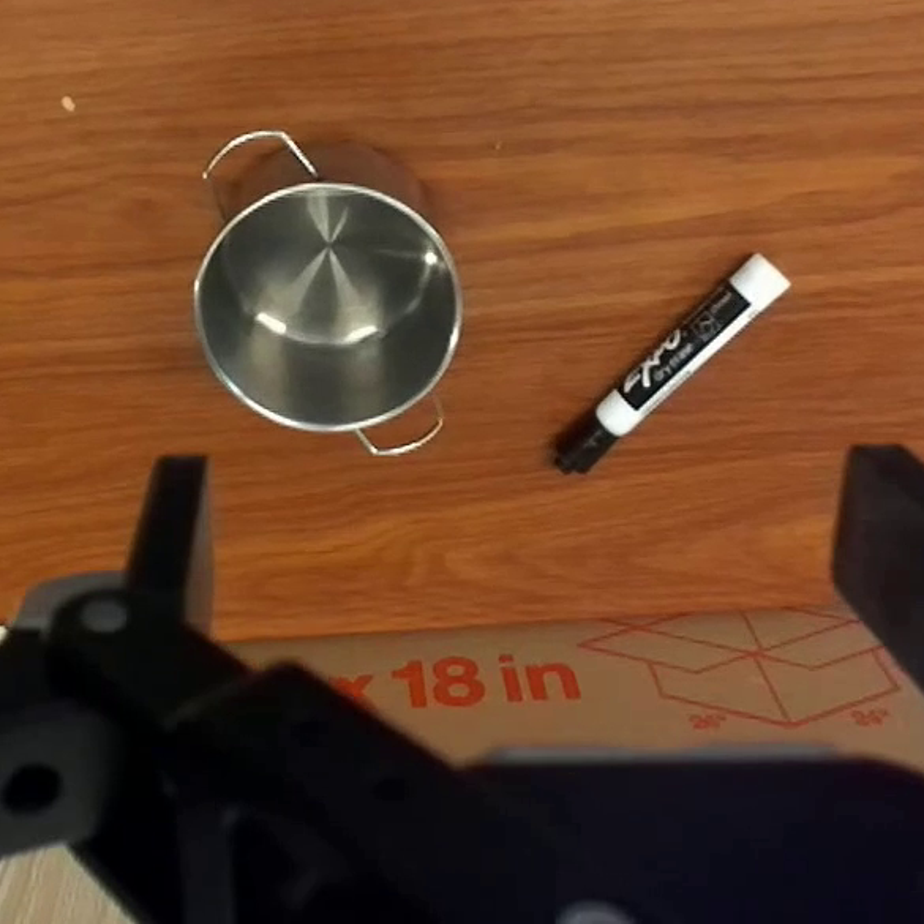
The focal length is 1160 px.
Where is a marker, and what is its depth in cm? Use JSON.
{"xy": [672, 364], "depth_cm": 49.1}
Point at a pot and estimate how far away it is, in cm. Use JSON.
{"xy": [329, 308], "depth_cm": 47.7}
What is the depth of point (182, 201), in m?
0.464
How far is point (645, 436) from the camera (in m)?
0.512
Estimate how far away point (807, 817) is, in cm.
8.6
